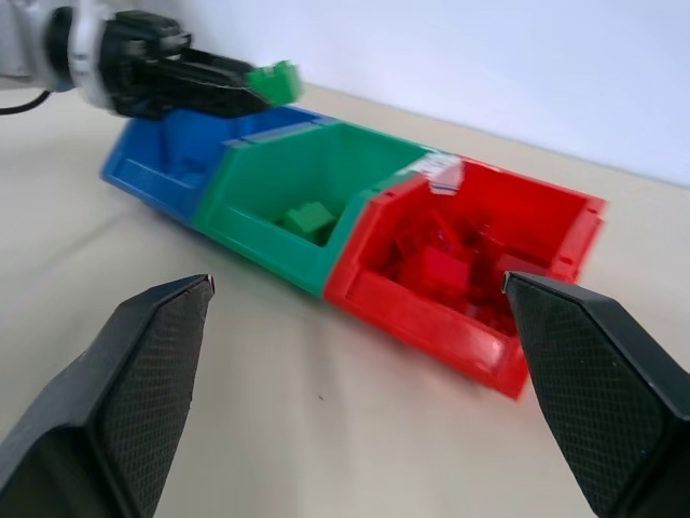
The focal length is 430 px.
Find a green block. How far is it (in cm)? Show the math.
Location: (276, 81)
Edge pixels: (255, 91), (299, 78)
Apparent span = √((299 − 255)² + (91 − 78)²) = 46 px
True span ≈ 3.0 cm
Depth = focal length × true span / apparent span = 430 × 3.0 / 46 = 28.0 cm
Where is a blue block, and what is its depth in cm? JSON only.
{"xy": [164, 162], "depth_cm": 38.2}
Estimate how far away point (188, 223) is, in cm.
30.2
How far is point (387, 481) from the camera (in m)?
0.18
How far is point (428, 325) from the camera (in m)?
0.23
